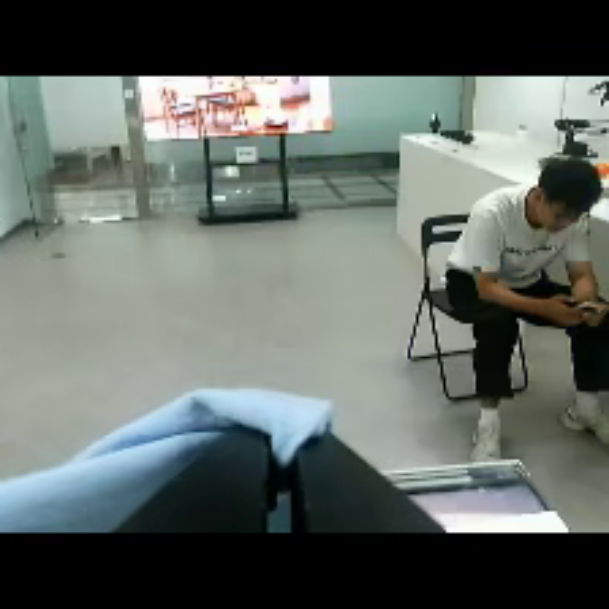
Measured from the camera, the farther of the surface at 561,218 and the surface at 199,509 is the surface at 561,218.
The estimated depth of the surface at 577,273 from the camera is one hundred ninety-one centimetres.
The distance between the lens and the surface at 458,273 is one hundred ninety-nine centimetres.
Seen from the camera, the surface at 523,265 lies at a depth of one hundred ninety centimetres.
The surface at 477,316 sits one hundred ninety-nine centimetres from the camera.
